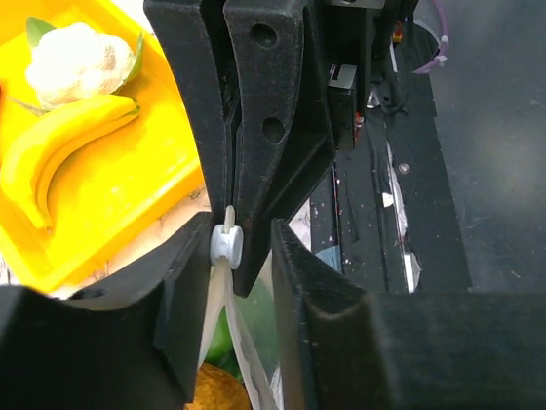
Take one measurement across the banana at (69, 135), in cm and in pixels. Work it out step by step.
Physical size ≈ 13.5 cm
Opposite edges: (17, 205), (100, 94)
Size in the image = √((100 - 17)² + (205 - 94)²) = 139 px
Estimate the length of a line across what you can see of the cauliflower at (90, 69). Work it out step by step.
Physical size ≈ 10.8 cm
Opposite edges: (30, 63), (135, 74)
Size in the image = √((135 - 30)² + (74 - 63)²) = 106 px
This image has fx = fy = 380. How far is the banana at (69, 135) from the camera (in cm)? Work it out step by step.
Distance from the camera = focal length × physical size / size in the image = 380 × 13.5 / 139 = 36.9 cm
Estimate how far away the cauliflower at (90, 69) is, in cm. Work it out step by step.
Distance from the camera = focal length × physical size / size in the image = 380 × 10.8 / 106 = 38.7 cm
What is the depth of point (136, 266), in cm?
9.3
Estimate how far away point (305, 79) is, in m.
0.13
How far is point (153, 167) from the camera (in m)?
0.42
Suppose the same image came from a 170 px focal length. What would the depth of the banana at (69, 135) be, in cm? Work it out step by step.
Distance from the camera = focal length × physical size / size in the image = 170 × 13.5 / 139 = 16.5 cm
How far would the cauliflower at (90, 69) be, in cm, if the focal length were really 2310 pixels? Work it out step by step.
Distance from the camera = focal length × physical size / size in the image = 2310 × 10.8 / 106 = 235.4 cm
